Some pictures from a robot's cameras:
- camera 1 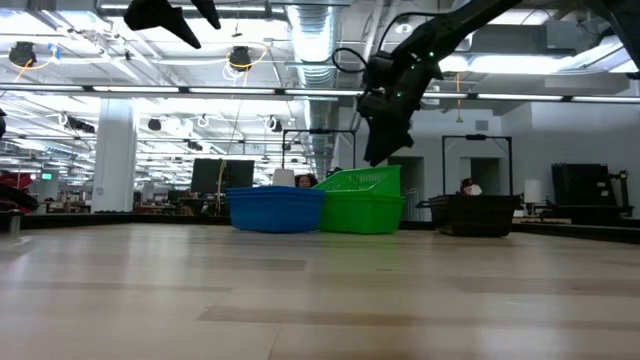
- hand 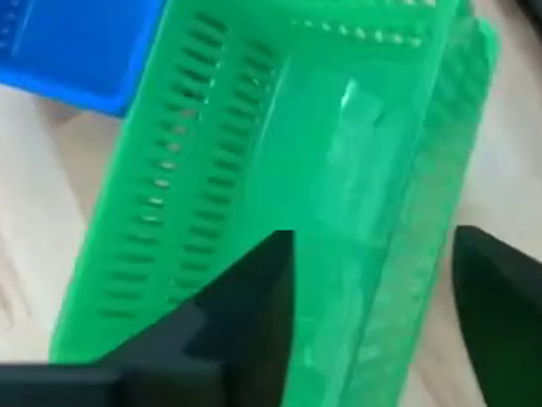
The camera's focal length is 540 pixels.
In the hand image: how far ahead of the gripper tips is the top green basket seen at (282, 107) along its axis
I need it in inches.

5.0 inches.

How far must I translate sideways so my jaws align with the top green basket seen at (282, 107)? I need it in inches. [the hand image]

Left 1.0 inches.

